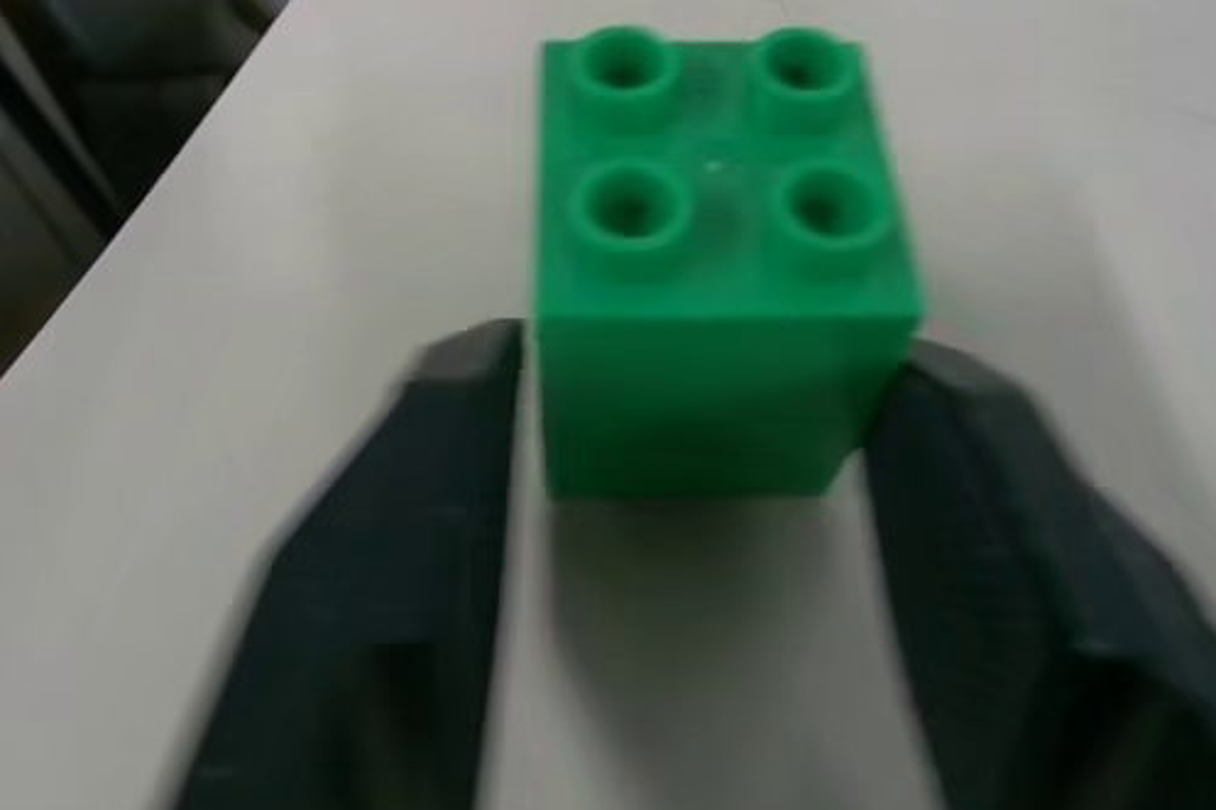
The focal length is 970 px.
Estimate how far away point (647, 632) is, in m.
0.10
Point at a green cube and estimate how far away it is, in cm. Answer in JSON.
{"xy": [730, 297], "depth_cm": 8.1}
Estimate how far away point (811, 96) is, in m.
0.09
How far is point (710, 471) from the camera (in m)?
0.10
